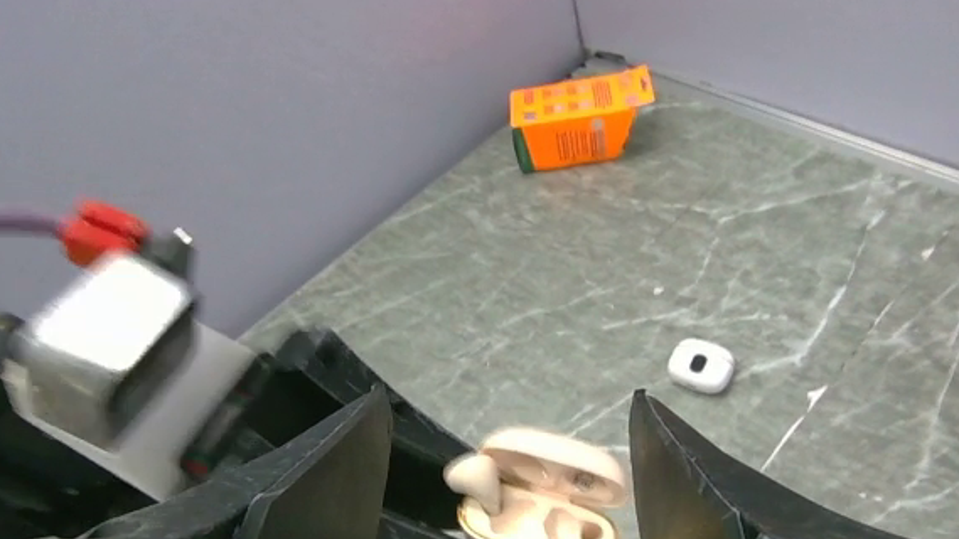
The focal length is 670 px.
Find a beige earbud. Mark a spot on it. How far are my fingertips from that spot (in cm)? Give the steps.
Where the fingertips would meet: pixel (505, 410), depth: about 14.9 cm
Beige earbud: pixel (471, 475), depth: about 22.3 cm
Ahead = object depth - fingertip depth = 22.3 - 14.9 = 7.4 cm
Right of the fingertips: about -1.4 cm
Down from the fingertips: about 3.1 cm
Total distance = sqrt(ahead^2 + right^2 + down^2) = sqrt(7.4^2 + (-1.4)^2 + 3.1^2) = 8.1 cm
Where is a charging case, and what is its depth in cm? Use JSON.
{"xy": [557, 479], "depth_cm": 22.6}
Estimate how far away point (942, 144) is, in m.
0.69
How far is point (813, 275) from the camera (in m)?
0.63
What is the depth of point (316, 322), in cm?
71.6
